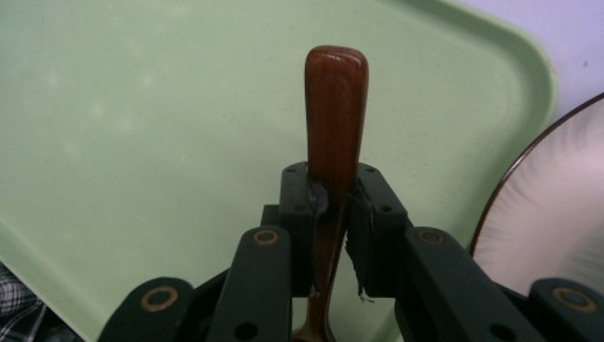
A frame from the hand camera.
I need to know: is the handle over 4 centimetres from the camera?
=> Yep
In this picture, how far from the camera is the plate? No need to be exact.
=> 13 centimetres
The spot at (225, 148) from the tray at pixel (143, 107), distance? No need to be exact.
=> 6 centimetres
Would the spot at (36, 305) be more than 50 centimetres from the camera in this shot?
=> Nope
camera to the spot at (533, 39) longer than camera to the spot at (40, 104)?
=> Nope
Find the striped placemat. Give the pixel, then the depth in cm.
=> This image doesn't seem to have a striped placemat in it.
